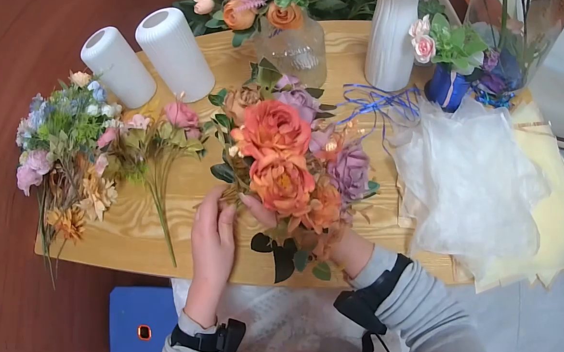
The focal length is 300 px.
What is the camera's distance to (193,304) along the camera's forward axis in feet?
1.174

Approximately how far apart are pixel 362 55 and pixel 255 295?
1.839 ft

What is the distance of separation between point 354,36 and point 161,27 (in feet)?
1.370

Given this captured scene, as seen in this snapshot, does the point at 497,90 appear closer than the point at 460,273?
No

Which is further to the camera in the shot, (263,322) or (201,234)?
(263,322)

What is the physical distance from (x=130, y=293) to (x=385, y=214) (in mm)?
758

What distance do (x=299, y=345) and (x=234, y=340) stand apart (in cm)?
12.6

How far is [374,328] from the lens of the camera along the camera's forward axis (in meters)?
0.361

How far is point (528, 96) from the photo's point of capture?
1.523 ft

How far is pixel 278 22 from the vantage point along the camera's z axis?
0.368 meters

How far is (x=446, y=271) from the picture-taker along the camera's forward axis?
0.385 m

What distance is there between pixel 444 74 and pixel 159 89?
0.615m

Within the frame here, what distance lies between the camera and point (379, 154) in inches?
18.99

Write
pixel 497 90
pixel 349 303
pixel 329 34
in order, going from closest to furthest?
pixel 349 303, pixel 497 90, pixel 329 34

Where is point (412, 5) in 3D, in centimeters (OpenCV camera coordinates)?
(19.9, -26.7, 36.6)

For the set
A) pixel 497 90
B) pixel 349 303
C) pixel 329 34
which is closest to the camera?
pixel 349 303

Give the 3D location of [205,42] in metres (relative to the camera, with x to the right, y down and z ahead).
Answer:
(-0.201, -0.361, 0.714)

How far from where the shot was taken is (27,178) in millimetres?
460

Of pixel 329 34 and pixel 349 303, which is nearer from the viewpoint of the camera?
pixel 349 303

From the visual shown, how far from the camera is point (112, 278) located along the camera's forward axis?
2.545 feet

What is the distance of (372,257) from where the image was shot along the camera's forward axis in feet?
1.157

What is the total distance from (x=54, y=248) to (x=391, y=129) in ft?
2.513

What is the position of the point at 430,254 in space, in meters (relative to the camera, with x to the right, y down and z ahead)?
(0.230, 0.117, 0.403)
